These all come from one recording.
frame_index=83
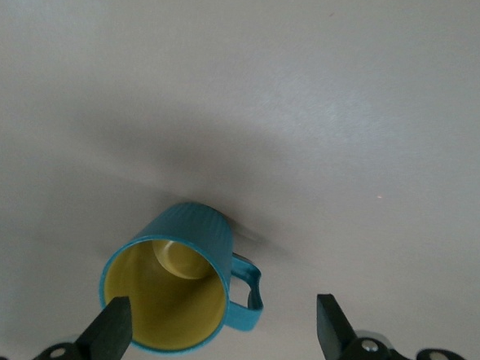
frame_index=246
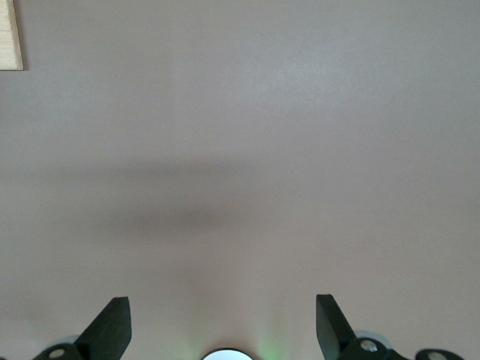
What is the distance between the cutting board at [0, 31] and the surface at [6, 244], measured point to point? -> 417 mm
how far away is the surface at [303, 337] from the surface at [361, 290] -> 169 mm
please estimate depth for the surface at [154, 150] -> 615 mm
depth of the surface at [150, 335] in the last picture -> 704 mm
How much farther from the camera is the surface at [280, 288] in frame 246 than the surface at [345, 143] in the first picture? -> 413 mm
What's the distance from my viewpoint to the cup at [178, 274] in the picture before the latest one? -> 285 mm
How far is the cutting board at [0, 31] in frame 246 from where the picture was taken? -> 567 mm
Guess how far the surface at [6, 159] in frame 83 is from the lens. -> 276 mm
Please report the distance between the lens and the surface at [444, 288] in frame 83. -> 276 mm
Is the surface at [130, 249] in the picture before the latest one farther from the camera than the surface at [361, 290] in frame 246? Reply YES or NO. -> NO
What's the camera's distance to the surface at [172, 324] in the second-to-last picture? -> 223 mm
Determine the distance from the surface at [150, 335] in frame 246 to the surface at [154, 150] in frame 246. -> 419 mm
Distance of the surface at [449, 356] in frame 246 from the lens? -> 93 mm
